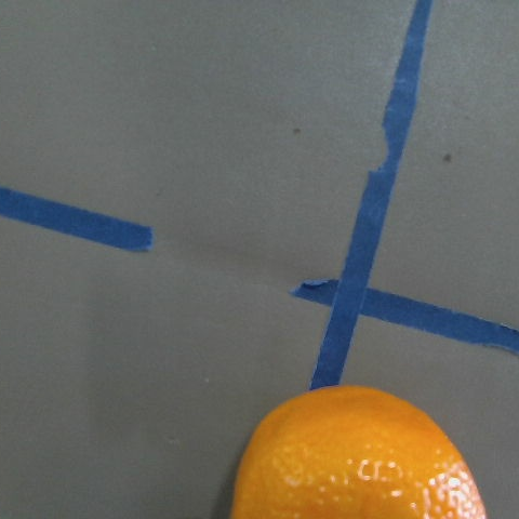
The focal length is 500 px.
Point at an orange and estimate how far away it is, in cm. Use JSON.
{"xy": [342, 451], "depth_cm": 12.8}
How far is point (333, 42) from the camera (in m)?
0.182
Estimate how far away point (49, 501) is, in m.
0.172
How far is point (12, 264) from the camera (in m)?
0.175
